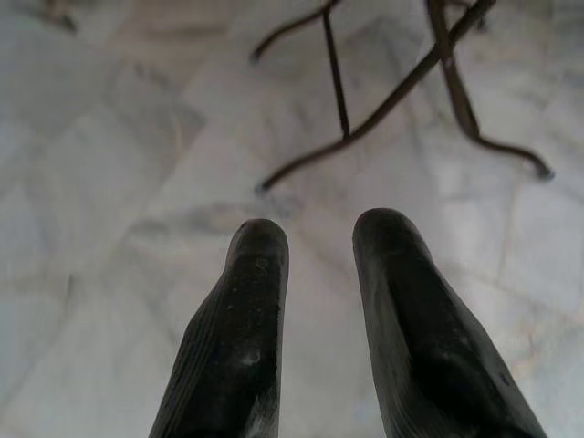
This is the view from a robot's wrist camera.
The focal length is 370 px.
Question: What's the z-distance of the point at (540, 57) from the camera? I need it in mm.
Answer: It's about 943mm away.

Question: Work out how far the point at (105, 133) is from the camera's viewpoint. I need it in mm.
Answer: 922mm, roughly.

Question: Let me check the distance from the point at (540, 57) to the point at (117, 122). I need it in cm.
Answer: About 109.6cm, straight-line.

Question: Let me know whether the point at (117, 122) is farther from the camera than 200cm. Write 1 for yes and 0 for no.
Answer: 0

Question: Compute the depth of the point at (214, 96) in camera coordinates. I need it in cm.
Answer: The point at (214, 96) sits about 94.8cm away.

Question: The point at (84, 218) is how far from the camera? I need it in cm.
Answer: The point at (84, 218) sits about 84.1cm away.

